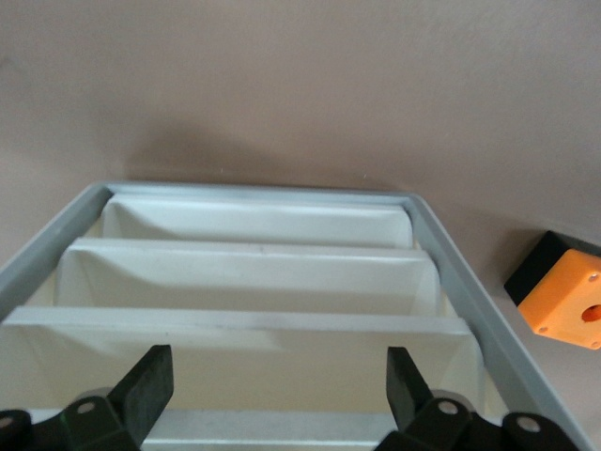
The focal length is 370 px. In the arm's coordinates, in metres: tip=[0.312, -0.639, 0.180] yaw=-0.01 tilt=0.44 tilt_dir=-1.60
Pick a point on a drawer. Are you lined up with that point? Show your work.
Drawer: at (282, 429)
Where the gripper would land: (284, 315)
Gap right in the image ≈ 0.001 m
Gap up in the image ≈ -0.016 m
Image right, in the arm's axes = (cos(yaw), sin(yaw)) = (cos(-0.01), sin(-0.01)) = (1.000, -0.010)
Image up, in the arm's axes = (-sin(yaw), cos(yaw)) = (0.010, 1.000)
Move = gap right × image right + gap up × image up = 0.001 × (1.000, -0.010) + (-0.016) × (0.010, 1.000) = (0.001, -0.016) m
Target = tip + move = (0.312, -0.639) + (0.001, -0.016) = (0.313, -0.655) m
Length of the move = √(0.001² + (-0.016)²) = 0.016 m
Lined up (within 0.02 m)? 0.016 < 0.02, so yes
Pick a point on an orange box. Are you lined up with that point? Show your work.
Orange box: at (564, 296)
Where the gripper would land: (284, 315)
Gap right in the image ≈ 0.232 m
Gap up in the image ≈ -0.073 m (measured in the arm's xy plane; from this camera angle, the point appears above the landing spot)
Image right, in the arm's axes = (cos(yaw), sin(yaw)) = (cos(-0.01), sin(-0.01)) = (1.000, -0.010)
Image up, in the arm's axes = (-sin(yaw), cos(yaw)) = (0.010, 1.000)
Move = gap right × image right + gap up × image up = 0.232 × (1.000, -0.010) + (-0.073) × (0.010, 1.000) = (0.231, -0.075) m
Target = tip + move = (0.312, -0.639) + (0.231, -0.075) = (0.543, -0.714) m
Length of the move = √(0.231² + (-0.075)²) = 0.243 m
Lined up (within 0.02 m)? 0.243 ≥ 0.02, so no
